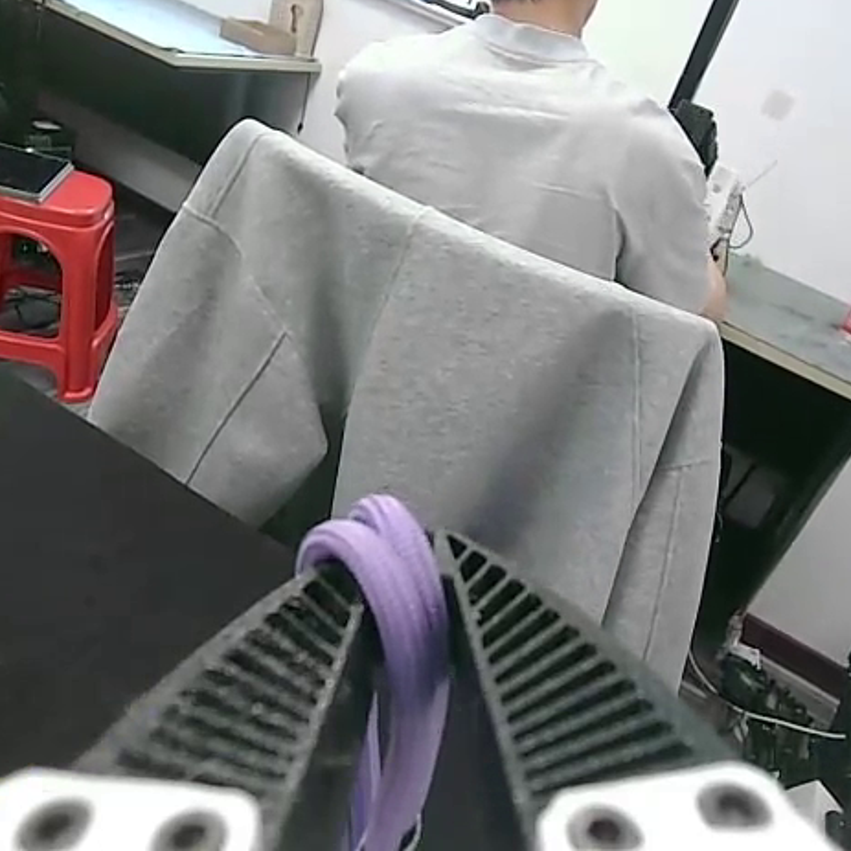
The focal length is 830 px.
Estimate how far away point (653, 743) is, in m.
0.087
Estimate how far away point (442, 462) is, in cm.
74.6
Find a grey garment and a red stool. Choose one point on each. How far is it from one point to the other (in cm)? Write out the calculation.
Grey garment: pixel (493, 386), depth ≈ 71.0 cm
Red stool: pixel (72, 221), depth ≈ 162.6 cm
Difference in the image plane ≈ 86.7 cm
Depth difference = 162.6 - 71.0 = 91.6 cm
Distance = sqrt(difference in the image plane^2 + depth difference^2) = sqrt(86.7^2 + 91.6^2) = 126.1 cm
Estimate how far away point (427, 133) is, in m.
0.901
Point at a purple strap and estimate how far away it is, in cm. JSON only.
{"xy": [383, 546], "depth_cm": 12.2}
